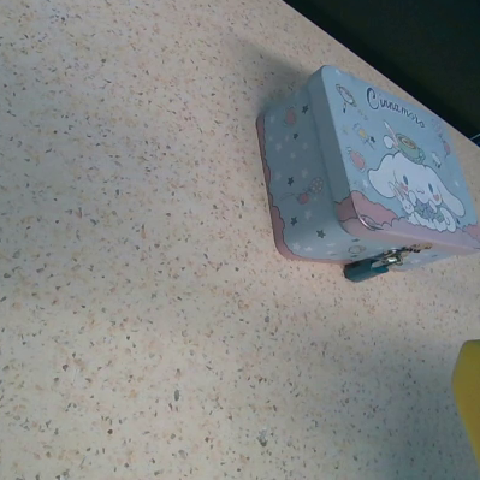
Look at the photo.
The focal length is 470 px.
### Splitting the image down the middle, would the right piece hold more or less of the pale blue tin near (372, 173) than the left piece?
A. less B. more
B.

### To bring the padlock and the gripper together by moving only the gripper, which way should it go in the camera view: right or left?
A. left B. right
B.

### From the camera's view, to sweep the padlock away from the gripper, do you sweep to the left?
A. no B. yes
A.

